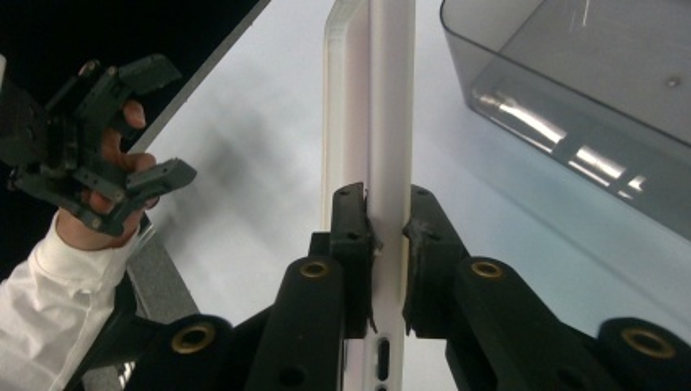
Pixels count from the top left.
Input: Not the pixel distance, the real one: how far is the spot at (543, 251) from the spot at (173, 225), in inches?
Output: ~14.3 inches
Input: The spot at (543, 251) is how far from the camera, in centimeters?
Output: ~23.8 centimeters
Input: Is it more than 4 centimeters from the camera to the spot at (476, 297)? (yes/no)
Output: yes
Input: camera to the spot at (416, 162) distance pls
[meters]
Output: ~0.294 meters
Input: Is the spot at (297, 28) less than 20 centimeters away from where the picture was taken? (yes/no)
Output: no
